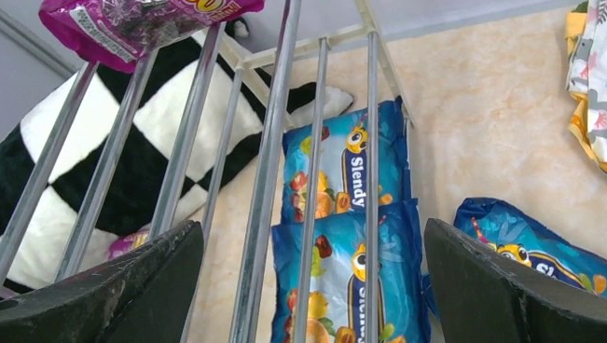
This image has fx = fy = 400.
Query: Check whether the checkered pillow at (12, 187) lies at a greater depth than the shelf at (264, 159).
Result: yes
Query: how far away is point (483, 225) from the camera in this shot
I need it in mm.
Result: Point (483, 225) sits about 420 mm away.
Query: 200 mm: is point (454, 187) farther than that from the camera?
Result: yes
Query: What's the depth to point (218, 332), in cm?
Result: Approximately 56.0 cm.
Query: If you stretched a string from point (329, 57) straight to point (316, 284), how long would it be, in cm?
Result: About 43.6 cm.
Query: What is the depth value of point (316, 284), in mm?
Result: That's 455 mm.
